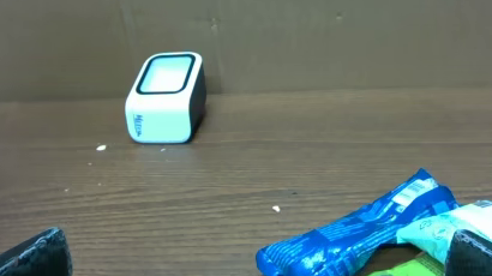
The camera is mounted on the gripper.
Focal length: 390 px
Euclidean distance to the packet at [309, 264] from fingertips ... 206 mm
